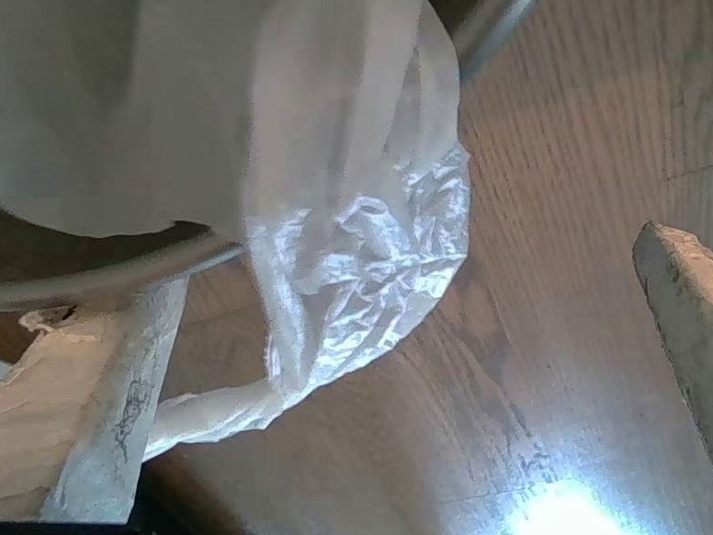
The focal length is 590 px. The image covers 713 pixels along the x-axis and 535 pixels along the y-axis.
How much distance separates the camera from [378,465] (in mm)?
593

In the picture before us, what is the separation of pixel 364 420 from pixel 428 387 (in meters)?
0.073

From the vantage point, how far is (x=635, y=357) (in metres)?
0.499

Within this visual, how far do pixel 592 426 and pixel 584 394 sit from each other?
45 millimetres

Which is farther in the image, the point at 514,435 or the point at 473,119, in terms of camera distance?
the point at 514,435

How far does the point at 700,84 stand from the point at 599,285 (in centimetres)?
16.1

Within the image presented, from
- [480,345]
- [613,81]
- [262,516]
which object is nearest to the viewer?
[613,81]

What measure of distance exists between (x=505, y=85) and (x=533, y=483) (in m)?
0.408

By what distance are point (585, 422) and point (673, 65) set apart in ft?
1.057

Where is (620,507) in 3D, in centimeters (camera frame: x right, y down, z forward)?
(27.7, 25.2, 60.8)

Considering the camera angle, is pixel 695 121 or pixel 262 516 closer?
pixel 695 121

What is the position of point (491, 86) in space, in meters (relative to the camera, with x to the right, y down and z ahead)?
(0.087, -0.117, 0.382)

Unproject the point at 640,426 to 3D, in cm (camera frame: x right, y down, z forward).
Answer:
(26.5, 14.8, 54.1)

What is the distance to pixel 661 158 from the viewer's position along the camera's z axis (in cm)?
40.5

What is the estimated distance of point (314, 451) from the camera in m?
0.586

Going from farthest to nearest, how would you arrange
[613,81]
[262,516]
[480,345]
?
1. [262,516]
2. [480,345]
3. [613,81]

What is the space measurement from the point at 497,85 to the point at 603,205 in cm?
12.3

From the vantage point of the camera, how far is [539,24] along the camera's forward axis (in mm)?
360

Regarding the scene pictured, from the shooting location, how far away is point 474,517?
63.2 centimetres

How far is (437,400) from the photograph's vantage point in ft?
1.767

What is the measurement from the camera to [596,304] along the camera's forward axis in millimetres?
473

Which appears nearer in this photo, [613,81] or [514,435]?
[613,81]

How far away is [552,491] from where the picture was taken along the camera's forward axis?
0.599m
